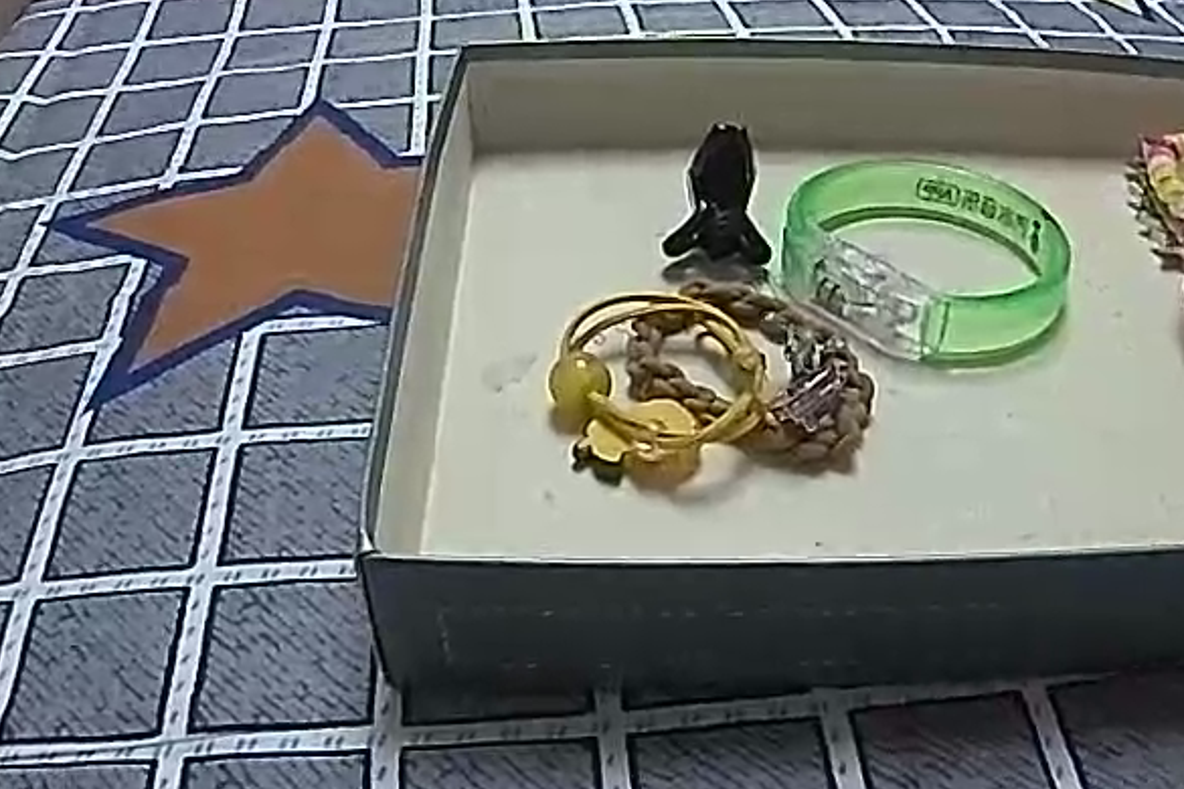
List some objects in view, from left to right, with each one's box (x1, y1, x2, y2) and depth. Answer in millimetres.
1. yellow bracelet: [546, 291, 767, 481], 262 mm
2. green plastic bracelet: [779, 160, 1073, 364], 284 mm

